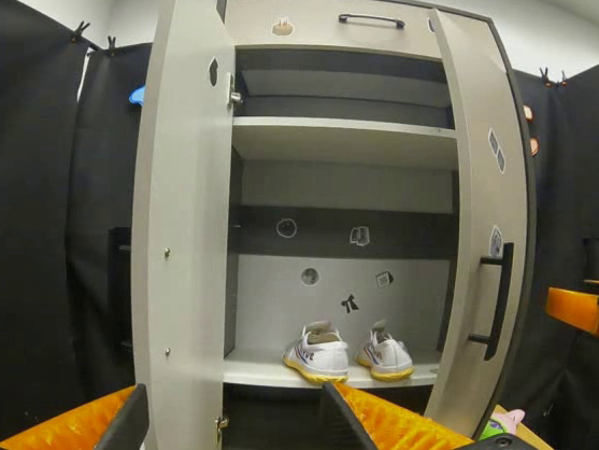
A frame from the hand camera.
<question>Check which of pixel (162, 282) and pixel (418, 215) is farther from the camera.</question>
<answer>pixel (418, 215)</answer>
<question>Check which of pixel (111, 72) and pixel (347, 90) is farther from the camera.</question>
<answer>pixel (111, 72)</answer>
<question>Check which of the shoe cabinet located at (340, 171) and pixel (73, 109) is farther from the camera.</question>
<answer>pixel (73, 109)</answer>
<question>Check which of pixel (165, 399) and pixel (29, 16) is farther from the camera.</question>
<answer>pixel (29, 16)</answer>
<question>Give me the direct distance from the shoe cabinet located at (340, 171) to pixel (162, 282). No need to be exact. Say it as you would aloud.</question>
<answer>fifty-six centimetres</answer>
